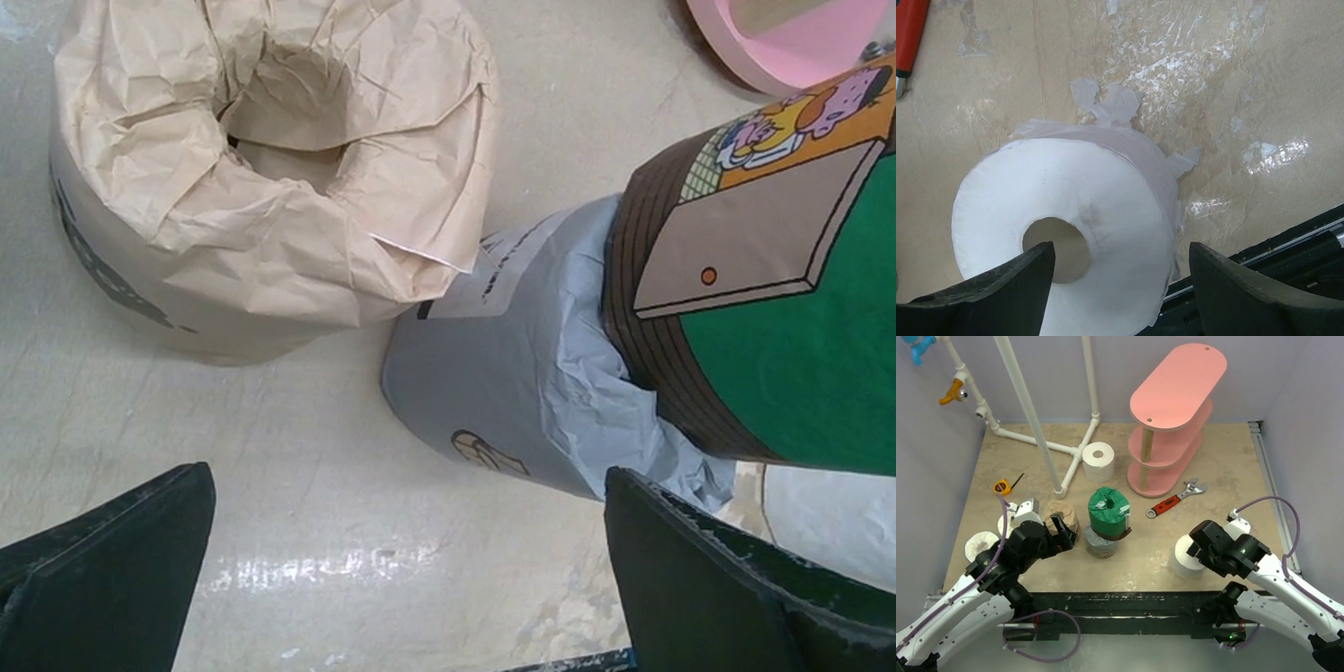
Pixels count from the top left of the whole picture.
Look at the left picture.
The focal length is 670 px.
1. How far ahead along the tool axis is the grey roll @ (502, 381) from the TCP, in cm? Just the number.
6.4
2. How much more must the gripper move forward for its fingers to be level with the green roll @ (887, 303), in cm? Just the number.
2.1
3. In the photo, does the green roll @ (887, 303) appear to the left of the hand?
no
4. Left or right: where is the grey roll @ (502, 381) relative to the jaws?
right
